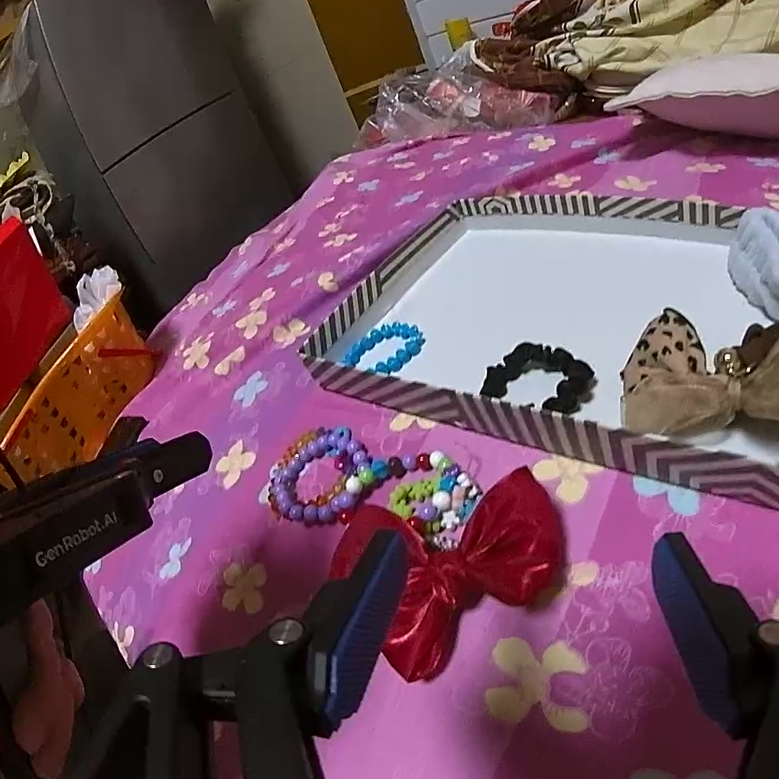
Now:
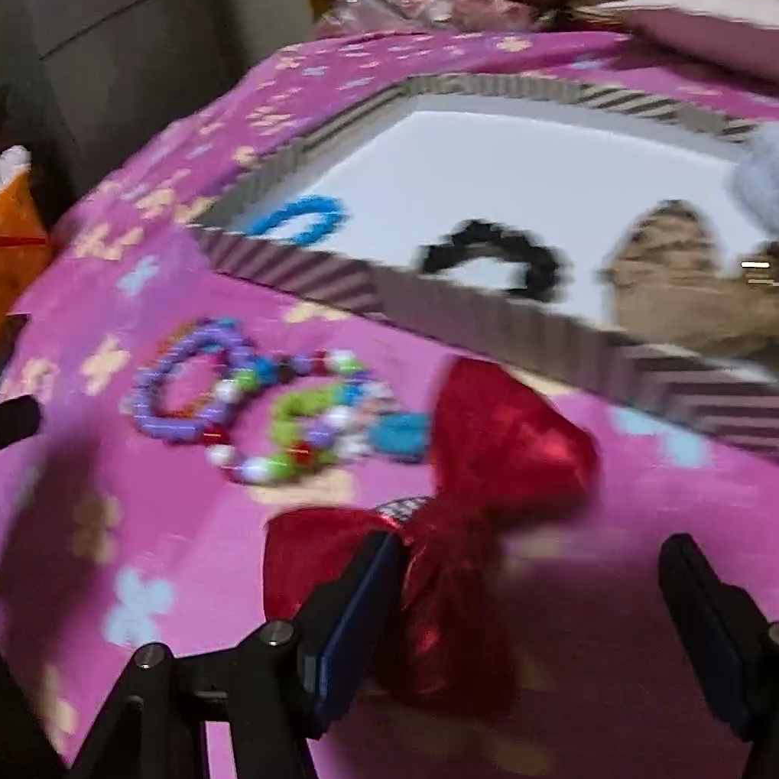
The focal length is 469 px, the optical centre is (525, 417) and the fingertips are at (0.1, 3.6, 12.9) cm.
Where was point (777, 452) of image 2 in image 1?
[751, 497]
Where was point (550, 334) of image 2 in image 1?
[577, 433]
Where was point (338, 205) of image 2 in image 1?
[415, 331]
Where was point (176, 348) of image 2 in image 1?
[303, 452]
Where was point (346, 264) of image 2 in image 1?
[436, 391]
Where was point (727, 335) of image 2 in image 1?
[705, 416]
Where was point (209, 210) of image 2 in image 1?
[309, 338]
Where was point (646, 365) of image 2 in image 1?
[646, 448]
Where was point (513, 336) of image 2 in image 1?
[553, 436]
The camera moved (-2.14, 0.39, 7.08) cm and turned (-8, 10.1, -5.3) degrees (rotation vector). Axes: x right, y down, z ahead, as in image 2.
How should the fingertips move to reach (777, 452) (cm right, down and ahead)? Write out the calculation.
In image 1: (751, 497)
Lens distortion: noticeable, but triangulation still works here
Corrected for the turn = (751, 497) rotated by (8, -10.1, 5.3) degrees = (649, 443)
Disparity in x = 649 - 777 = -128 px
Pixels from centre = 649 - 525 = 124 px
Depth = (focal length × move right - pixels from centre × move ahead) / disparity = (469 × (-2.14) - 124 × 7.08) / (-128) = (-1003.66 - 877.92) / (-128) = -1881.58 / (-128) = 14.7 cm
Right of the camera ≈ 8.8 cm
Down from the camera ≈ 1.2 cm
Offset = (right, down, depth) - fingertips = (8.8, 1.2, 14.7) - (0.1, 3.6, 12.9) = (8.7, -2.4, 1.8) cm
Between the fingers? no
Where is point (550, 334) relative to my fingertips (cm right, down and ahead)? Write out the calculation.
In image 1: (577, 433)
Lens distortion: small
Corrected for the turn = (577, 433) rotated by (8, -10.1, 5.3) degrees = (495, 368)
Disparity in x = 495 - 550 = -55 px
Pixels from centre = 495 - 525 = -30 px
Depth = (focal length × move right - pixels from centre × move ahead) / disparity = (469 × (-2.14) - (-30) × 7.08) / (-55) = (-1003.66 - (-212.4)) / (-55) = -791.26 / (-55) = 14.4 cm
Right of the camera = (x - centre x) × depth / focal length = (550 - 525) × 14.4 / 469 = 0.8 cm
Down from the camera = (y - centre y) × depth / focal length = (334 - 417) × 14.4 / 469 = -2.5 cm
Offset = (right, down, depth) - fingertips = (0.8, -2.5, 14.4) - (0.1, 3.6, 12.9) = (0.7, -6.1, 1.5) cm
Between the fingers? no
